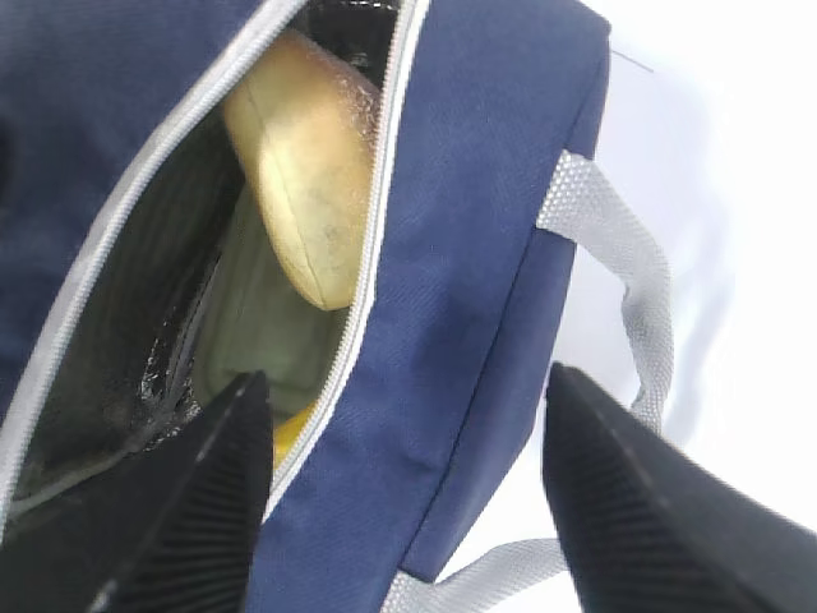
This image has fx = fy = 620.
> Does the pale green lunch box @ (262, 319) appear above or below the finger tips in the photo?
above
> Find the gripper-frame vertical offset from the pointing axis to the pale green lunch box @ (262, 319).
6.5 cm down
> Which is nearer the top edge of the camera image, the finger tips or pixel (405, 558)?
the finger tips
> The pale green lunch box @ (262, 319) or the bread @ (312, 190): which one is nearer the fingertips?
bread
